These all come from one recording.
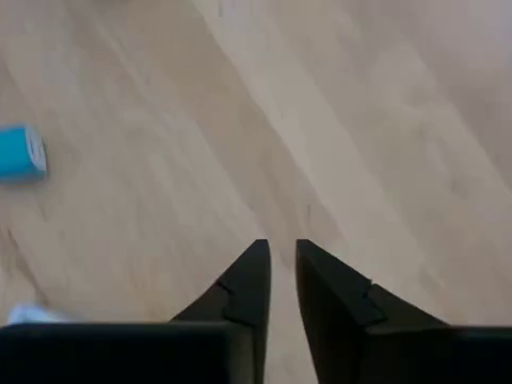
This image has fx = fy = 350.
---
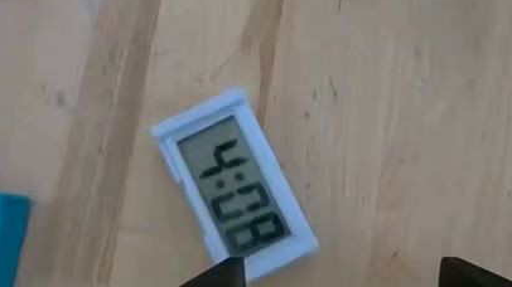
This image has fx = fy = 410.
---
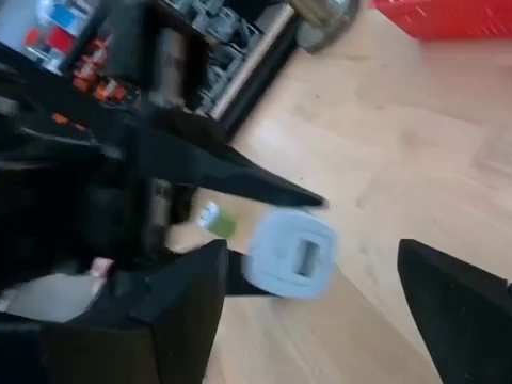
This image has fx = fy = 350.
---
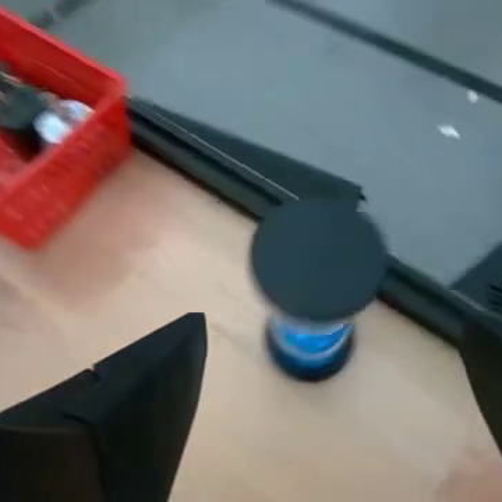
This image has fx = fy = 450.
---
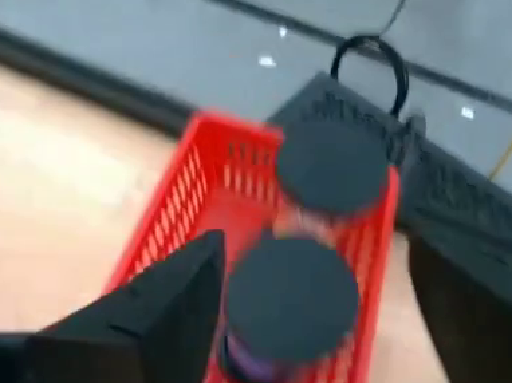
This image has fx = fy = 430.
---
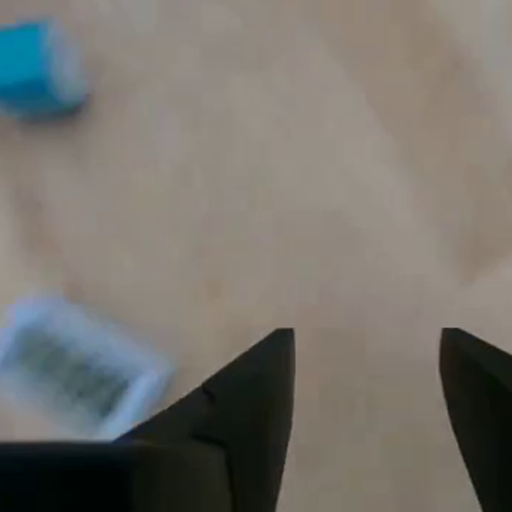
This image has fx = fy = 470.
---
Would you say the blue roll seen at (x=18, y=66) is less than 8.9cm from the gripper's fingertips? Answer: nope
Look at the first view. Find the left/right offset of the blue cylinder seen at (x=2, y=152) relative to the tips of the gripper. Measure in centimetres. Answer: left by 15.4
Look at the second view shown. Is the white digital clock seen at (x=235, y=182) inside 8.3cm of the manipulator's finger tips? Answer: yep
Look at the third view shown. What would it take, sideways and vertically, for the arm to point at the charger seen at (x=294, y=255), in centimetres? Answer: left by 0.5, then down by 0.6
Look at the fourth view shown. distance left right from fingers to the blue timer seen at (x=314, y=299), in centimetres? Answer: left by 0.3
